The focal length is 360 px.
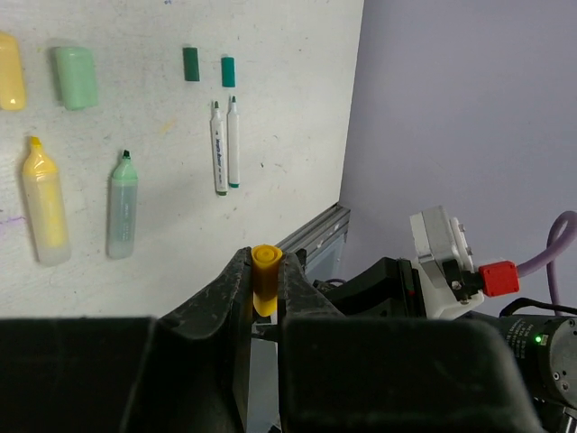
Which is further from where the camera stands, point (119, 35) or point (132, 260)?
point (132, 260)

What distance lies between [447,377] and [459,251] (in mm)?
212

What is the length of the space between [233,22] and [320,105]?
0.238m

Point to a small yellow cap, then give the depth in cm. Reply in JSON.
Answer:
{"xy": [266, 262], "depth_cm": 12.9}

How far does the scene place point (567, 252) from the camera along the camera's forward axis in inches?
24.15

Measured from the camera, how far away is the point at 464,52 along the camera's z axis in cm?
57.5

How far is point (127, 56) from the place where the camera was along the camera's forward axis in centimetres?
29.2

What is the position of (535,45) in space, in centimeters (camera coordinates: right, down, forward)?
(37.9, -26.0, 52.3)

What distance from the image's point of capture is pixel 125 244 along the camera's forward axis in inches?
13.17

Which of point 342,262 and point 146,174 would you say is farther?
point 342,262

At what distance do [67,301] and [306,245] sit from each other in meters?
0.457

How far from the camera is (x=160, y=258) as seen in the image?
15.52 inches

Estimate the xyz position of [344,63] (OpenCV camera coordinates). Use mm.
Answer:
(108, -268, 604)

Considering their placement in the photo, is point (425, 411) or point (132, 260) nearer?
point (425, 411)

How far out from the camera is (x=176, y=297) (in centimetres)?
43.6

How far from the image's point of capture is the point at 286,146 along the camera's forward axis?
0.536 metres

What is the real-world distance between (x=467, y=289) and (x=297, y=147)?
1.268 ft

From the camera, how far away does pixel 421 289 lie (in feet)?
0.865
